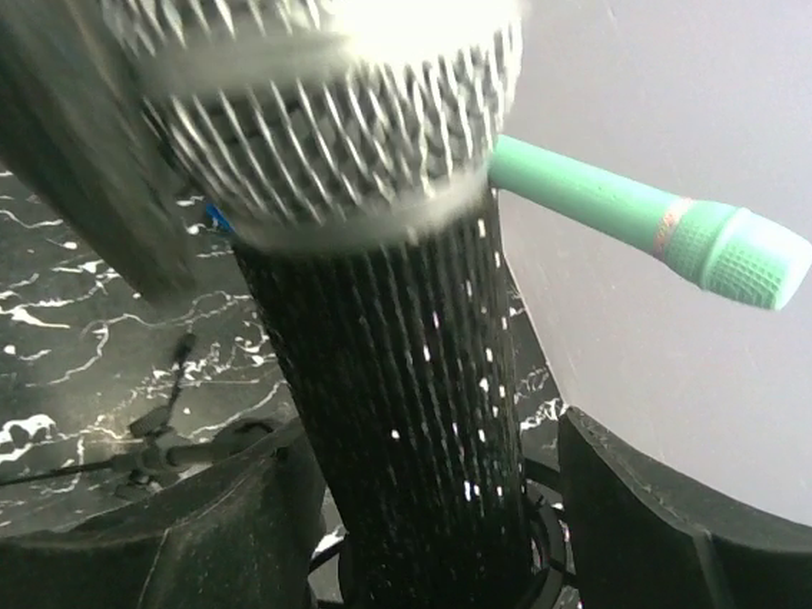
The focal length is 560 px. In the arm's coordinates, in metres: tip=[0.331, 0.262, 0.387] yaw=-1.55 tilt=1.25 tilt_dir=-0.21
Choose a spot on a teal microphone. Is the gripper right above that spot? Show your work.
Teal microphone: at (725, 248)
Spot straight below the gripper: (173, 490)
Error right in the image: about 0.170 m
Error up in the image: about 0.105 m
Image right, in the arm's axes = (cos(yaw), sin(yaw)) = (cos(-1.55), sin(-1.55)) = (0.021, -1.000)
Image up, in the arm's axes = (-sin(yaw), cos(yaw)) = (1.000, 0.021)
Move = error right * image right + error up * image up = 0.170 * (0.021, -1.000) + 0.105 * (1.000, 0.021) = (0.109, -0.168) m
Target = tip + move = (0.331, 0.262) + (0.109, -0.168) = (0.440, 0.094) m
Distance to move = sqrt(0.109^2 + (-0.168)^2) = 0.200 m
Lined up (within 0.02 m)? 0.200 >= 0.02, so no
